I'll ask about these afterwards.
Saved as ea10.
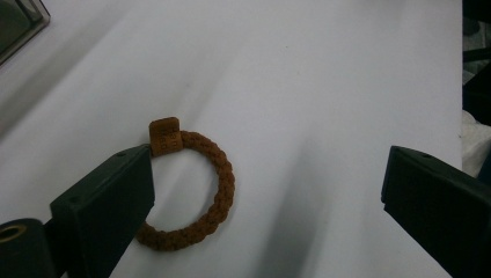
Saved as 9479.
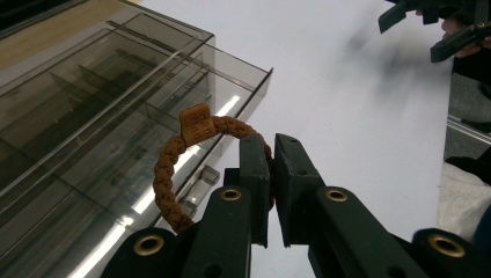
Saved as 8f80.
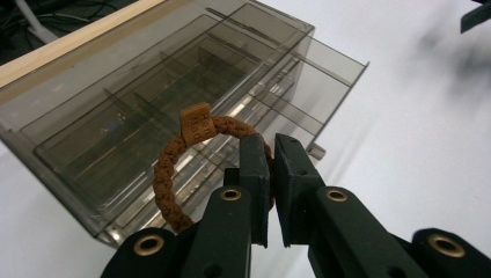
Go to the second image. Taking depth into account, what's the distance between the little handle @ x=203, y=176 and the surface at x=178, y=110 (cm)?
8.6 centimetres

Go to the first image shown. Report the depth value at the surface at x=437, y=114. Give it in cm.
17.1 centimetres

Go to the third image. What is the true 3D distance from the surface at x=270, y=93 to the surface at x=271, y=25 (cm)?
6.4 centimetres

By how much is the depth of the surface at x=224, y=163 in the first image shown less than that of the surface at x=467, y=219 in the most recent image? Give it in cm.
13.4 centimetres

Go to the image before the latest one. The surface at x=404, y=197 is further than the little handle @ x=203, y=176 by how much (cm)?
10.6 centimetres

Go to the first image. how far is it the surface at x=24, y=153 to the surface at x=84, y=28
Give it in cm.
7.8 centimetres

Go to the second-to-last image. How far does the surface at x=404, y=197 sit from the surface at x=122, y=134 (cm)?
27.4 centimetres

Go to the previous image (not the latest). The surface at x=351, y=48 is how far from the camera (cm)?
40.5 centimetres

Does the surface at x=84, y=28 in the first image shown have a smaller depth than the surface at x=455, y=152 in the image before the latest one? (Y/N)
Y

